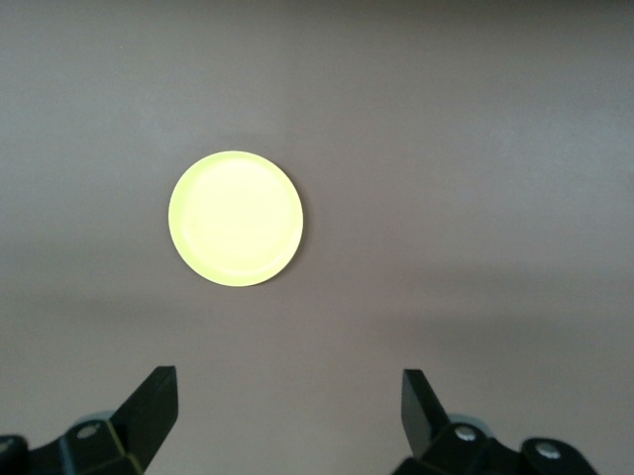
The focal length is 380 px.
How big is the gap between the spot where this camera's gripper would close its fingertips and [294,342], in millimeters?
409

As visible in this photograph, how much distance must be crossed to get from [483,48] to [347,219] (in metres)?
0.287

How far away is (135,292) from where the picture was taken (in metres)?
0.562

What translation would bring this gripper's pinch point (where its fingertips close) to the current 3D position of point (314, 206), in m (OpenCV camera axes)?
(0.004, -0.105, 0.372)

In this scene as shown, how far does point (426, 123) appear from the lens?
514mm

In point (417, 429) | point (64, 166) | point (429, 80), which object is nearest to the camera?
point (417, 429)

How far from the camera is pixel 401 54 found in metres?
0.504

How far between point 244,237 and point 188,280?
0.106m

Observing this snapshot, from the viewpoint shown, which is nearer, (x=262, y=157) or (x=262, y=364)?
(x=262, y=157)

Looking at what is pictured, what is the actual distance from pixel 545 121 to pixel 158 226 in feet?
1.812

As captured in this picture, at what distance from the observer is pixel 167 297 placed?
0.561 meters

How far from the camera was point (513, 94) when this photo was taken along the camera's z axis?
0.505 metres

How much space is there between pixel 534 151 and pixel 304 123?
12.31 inches

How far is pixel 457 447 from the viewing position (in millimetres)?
100

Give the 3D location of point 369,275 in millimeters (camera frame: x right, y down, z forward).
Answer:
(71, 52, 544)

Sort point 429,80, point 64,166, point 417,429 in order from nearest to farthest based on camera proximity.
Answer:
point 417,429 < point 429,80 < point 64,166

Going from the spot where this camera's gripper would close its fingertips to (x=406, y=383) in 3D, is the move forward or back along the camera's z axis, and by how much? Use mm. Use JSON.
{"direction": "back", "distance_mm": 21}

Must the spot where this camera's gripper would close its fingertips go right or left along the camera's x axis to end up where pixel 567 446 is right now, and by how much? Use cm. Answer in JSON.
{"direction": "right", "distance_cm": 7.5}

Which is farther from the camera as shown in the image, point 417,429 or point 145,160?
point 145,160

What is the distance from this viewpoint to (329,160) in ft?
1.727

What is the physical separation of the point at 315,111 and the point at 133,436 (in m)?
0.469

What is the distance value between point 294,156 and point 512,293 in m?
0.361

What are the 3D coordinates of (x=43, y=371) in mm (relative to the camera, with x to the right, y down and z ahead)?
(-426, 205, 585)

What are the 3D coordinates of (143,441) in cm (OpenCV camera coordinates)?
(-5.6, 6.4, 12.0)

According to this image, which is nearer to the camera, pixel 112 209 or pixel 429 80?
pixel 429 80

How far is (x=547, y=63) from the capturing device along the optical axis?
19.60 inches

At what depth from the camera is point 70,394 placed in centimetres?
58.8
